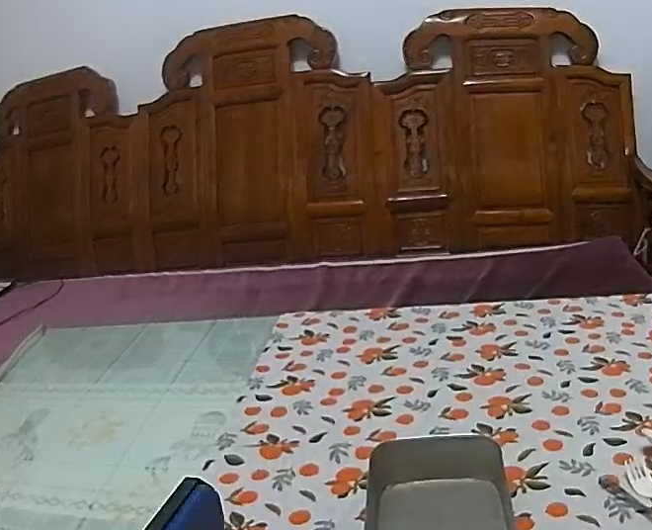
Question: Estimate, in the real 3D scene, the distance from the surface at 611,390 to the surface at 498,118. [m]
Answer: approx. 1.03 m

Question: Find the distance between the surface at 286,65 and the camera. [m]
Answer: approx. 1.64 m

Question: Is it more than 2 m from the camera to the surface at 155,387?
Answer: no

